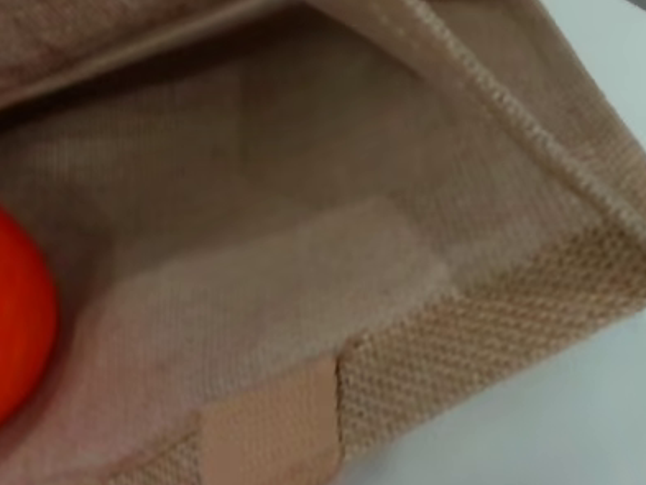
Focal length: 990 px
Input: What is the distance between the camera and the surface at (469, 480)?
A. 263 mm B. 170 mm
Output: A.
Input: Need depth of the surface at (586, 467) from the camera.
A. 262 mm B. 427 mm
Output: A.
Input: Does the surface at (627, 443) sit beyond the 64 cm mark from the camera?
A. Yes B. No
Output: B.
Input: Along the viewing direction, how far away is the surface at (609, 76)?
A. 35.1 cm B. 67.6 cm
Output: A.
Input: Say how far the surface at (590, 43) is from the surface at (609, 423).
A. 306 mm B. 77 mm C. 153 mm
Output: C.
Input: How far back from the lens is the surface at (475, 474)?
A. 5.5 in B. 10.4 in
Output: B.
